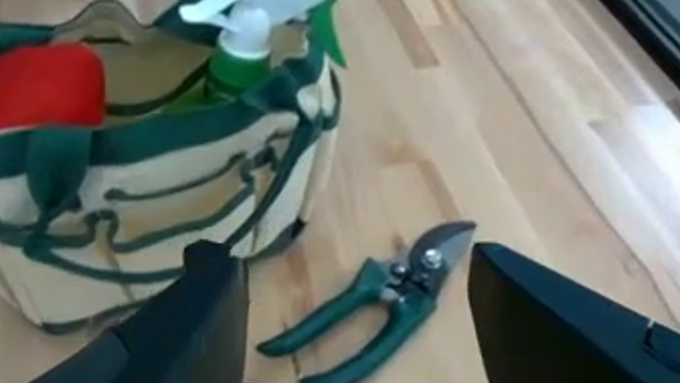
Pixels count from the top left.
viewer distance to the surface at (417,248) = 416 mm
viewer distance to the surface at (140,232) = 292 mm
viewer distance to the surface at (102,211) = 277 mm
